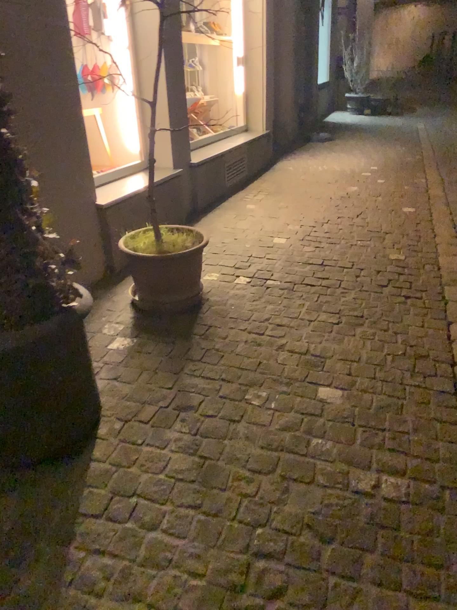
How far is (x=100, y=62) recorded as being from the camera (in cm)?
230

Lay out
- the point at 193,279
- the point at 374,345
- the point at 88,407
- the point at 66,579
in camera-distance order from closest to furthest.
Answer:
1. the point at 66,579
2. the point at 88,407
3. the point at 374,345
4. the point at 193,279

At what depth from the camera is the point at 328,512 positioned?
1.57 m

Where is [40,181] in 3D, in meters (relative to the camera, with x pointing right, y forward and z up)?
(-0.95, 2.56, 0.59)

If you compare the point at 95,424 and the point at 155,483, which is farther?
the point at 95,424

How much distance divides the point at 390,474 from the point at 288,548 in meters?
0.46

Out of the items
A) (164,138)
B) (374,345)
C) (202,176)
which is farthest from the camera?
(202,176)

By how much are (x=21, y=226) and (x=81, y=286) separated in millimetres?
1016

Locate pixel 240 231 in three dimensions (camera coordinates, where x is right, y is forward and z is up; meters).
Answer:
(0.10, 3.95, 0.53)

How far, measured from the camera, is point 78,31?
7.15 feet

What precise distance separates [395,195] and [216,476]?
147 inches

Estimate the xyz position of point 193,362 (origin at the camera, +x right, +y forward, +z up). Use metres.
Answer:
(-0.16, 2.31, -0.29)

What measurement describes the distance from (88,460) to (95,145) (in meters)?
1.98

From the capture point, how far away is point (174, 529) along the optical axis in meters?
1.53

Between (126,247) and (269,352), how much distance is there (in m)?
0.93

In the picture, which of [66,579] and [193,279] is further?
[193,279]

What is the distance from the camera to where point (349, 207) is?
14.5 ft

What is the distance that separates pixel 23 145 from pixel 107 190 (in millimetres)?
831

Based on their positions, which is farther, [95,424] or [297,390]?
[297,390]

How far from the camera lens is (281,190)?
16.1 ft

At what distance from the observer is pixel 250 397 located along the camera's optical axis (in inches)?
81.8

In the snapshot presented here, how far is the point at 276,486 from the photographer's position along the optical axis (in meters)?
1.66

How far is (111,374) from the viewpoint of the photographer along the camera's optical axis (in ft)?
7.32
